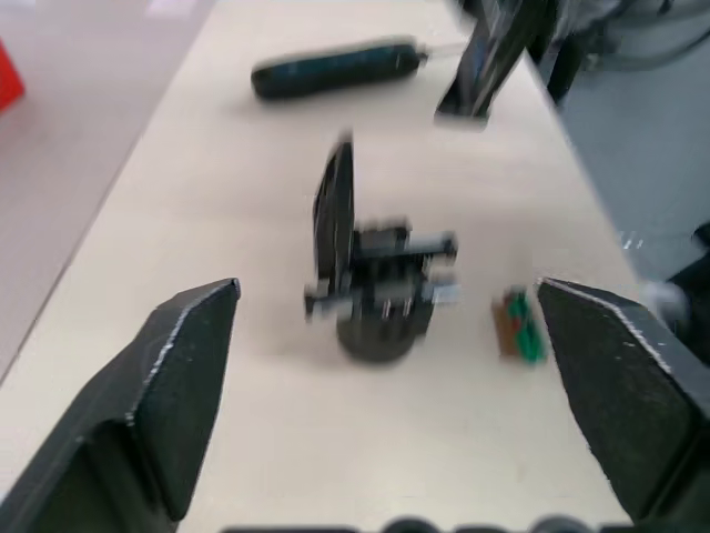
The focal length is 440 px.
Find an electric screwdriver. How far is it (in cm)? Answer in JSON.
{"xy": [334, 69], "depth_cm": 41.2}
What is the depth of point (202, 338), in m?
0.078
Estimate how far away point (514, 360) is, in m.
0.260
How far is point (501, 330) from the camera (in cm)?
27.1
